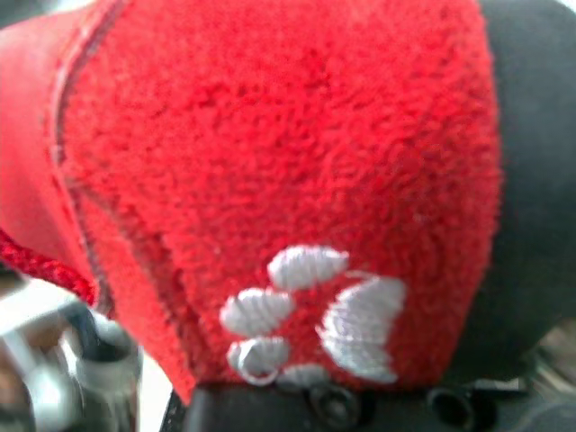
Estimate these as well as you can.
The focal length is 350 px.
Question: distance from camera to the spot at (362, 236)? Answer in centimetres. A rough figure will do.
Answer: 6

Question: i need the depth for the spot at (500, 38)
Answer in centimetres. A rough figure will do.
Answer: 5

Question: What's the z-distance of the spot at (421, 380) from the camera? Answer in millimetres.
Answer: 63

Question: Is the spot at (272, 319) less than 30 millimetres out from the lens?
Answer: no

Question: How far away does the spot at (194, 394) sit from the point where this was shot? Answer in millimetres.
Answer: 64

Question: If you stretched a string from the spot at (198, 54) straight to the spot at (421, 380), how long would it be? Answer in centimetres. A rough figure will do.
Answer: 7

